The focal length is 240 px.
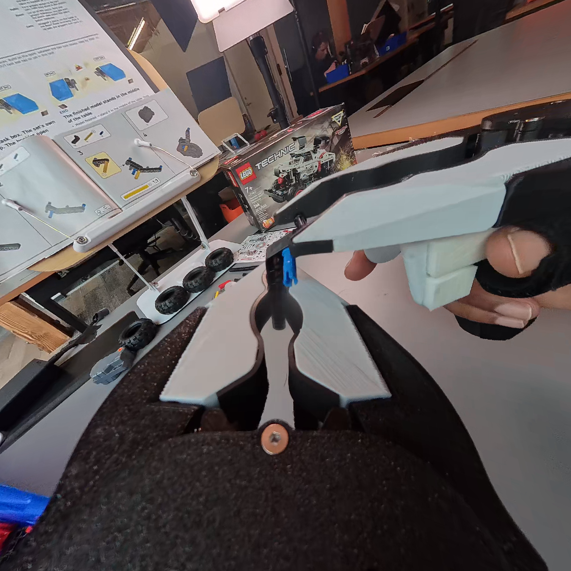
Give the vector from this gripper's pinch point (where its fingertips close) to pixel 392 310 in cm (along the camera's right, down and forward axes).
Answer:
(11.3, 4.1, 10.2)

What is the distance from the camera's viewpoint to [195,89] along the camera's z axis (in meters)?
1.56

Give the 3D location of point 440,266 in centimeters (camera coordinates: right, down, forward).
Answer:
(6.0, -0.7, 9.3)

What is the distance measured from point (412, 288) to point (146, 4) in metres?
4.98

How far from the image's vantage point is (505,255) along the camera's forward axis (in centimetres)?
8.4

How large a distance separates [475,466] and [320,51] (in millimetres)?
4043

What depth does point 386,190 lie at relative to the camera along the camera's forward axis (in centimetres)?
8.0

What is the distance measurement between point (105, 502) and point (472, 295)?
16.6cm

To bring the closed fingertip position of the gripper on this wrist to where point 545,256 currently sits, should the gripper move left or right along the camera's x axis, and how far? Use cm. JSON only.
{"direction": "right", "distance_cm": 8.7}

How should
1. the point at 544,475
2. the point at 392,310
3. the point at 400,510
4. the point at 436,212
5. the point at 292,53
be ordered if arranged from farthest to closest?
the point at 292,53 > the point at 392,310 > the point at 544,475 > the point at 436,212 > the point at 400,510

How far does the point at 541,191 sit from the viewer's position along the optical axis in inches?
2.68

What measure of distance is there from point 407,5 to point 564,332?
5.26 meters

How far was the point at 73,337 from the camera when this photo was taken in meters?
2.06

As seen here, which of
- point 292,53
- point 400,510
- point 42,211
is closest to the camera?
point 400,510

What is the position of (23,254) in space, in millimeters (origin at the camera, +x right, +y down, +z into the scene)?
(-335, -39, 306)

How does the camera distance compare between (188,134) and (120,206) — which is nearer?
(120,206)

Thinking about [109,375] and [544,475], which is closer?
[544,475]

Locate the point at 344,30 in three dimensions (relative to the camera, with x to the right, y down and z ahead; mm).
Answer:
(769, -3324, 3122)

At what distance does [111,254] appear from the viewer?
1.48 metres

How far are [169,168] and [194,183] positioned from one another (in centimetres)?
4.3

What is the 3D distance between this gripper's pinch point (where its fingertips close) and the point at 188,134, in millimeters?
391

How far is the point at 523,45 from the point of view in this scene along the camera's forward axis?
2.262 ft

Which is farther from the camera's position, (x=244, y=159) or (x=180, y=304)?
(x=244, y=159)

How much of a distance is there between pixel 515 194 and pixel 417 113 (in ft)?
2.37

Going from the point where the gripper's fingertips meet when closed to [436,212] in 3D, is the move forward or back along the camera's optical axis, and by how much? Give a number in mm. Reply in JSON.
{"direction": "back", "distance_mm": 79}

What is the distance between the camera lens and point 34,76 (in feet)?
1.07

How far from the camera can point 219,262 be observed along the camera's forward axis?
1.445ft
